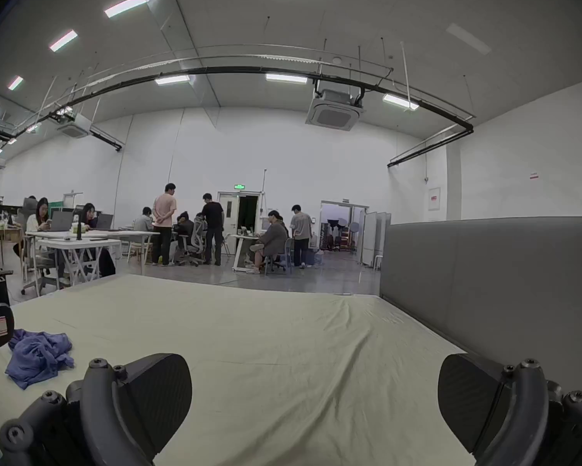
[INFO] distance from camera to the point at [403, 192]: 7613 millimeters
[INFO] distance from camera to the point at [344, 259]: 8151 millimeters
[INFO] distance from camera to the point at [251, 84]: 5825 millimeters
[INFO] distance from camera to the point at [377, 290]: 3840 millimeters
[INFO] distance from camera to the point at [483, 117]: 4614 millimeters
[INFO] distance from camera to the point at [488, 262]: 532 millimeters
